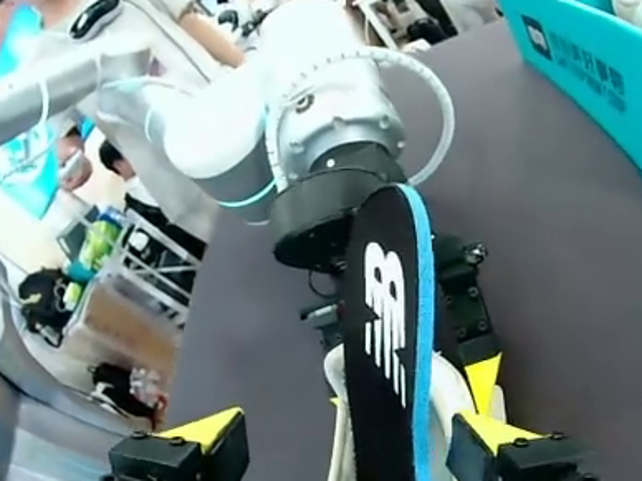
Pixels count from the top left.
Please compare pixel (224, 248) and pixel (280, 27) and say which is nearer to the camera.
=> Pixel (280, 27).
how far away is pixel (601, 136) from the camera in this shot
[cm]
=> About 26.1 centimeters.
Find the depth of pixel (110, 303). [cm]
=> About 176.0 centimeters.
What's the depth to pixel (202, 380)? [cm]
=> About 41.9 centimeters.
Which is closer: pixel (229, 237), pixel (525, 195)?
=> Pixel (525, 195).
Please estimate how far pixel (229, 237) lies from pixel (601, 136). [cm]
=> About 58.5 centimeters.
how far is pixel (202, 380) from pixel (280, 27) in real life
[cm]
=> About 42.4 centimeters.
